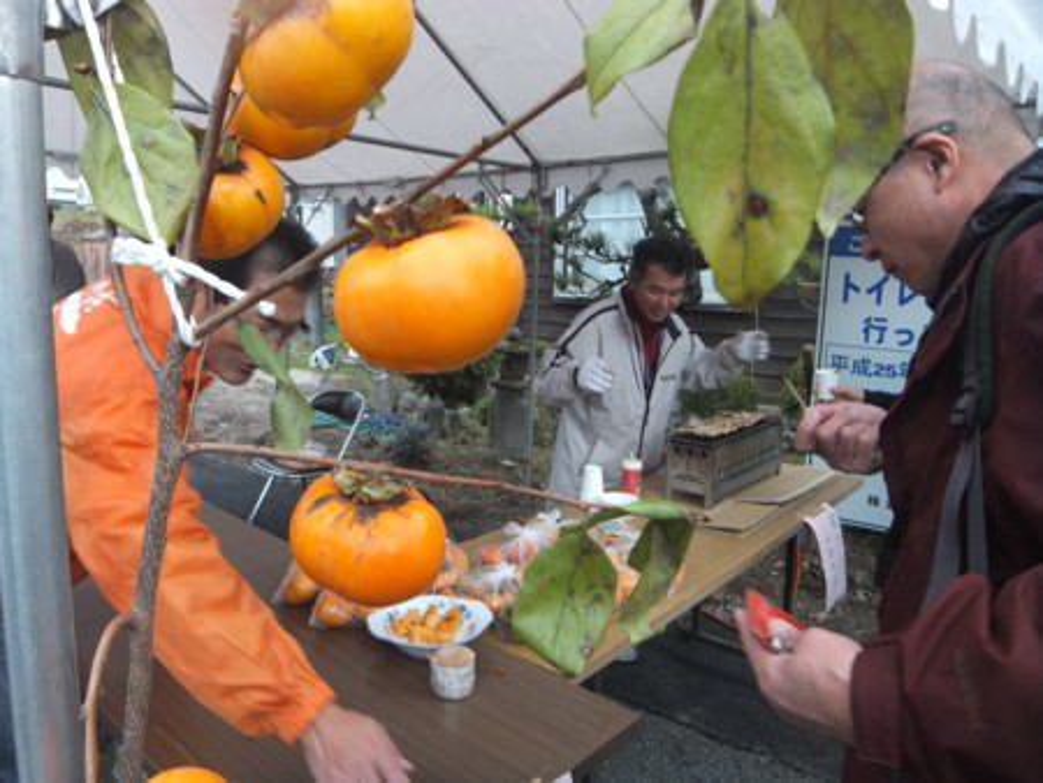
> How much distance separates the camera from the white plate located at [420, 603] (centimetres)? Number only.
128.9
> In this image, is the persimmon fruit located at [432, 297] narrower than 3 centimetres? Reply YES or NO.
NO.
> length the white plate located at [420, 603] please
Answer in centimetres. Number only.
17.1
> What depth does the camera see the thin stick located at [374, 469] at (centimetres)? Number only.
48.1
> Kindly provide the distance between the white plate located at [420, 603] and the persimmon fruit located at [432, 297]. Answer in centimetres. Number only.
92.2
